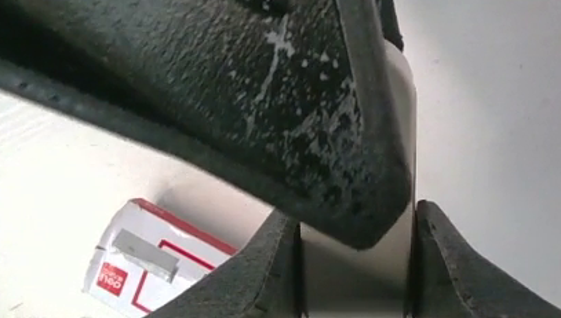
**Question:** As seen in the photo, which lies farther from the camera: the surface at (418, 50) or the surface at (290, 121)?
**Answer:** surface at (418, 50)

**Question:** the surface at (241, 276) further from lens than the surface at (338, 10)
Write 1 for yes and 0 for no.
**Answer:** 1

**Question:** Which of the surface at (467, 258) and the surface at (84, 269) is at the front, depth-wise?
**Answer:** surface at (467, 258)

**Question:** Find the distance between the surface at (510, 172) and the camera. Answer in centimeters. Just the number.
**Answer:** 21.7

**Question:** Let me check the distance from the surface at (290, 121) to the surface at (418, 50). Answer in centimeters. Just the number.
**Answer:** 17.1

